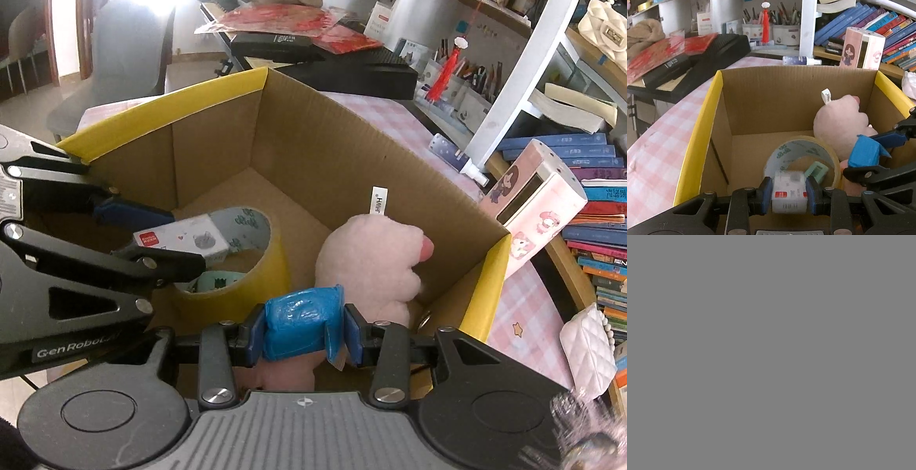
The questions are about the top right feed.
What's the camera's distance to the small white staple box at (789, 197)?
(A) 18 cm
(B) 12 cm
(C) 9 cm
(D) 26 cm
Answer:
(B)
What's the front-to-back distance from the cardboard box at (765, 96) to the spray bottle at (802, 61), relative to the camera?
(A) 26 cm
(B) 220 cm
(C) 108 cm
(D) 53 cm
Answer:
(A)
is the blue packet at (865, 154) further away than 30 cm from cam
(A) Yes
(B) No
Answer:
(B)
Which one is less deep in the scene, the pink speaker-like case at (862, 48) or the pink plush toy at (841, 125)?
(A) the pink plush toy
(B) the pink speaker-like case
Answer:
(A)
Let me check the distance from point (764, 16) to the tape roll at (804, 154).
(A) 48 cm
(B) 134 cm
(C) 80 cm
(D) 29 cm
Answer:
(A)
